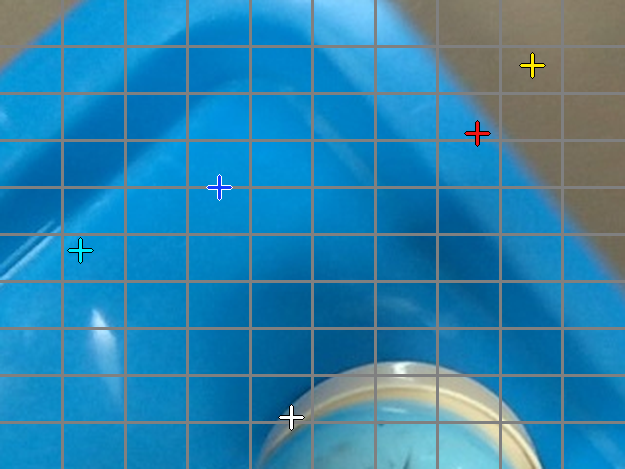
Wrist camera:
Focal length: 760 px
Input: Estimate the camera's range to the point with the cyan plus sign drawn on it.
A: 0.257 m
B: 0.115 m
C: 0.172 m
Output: C: 0.172 m
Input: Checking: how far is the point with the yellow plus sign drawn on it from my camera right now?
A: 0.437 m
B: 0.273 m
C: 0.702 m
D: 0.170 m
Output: D: 0.170 m
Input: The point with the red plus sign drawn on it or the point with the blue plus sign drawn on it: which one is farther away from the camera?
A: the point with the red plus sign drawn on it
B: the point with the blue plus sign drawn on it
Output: B: the point with the blue plus sign drawn on it
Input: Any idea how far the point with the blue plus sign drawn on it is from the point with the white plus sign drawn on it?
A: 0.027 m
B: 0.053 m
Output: B: 0.053 m
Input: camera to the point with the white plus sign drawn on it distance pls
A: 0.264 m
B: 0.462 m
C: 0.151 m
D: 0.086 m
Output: C: 0.151 m
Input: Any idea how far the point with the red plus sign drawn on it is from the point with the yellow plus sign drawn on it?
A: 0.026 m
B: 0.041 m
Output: B: 0.041 m
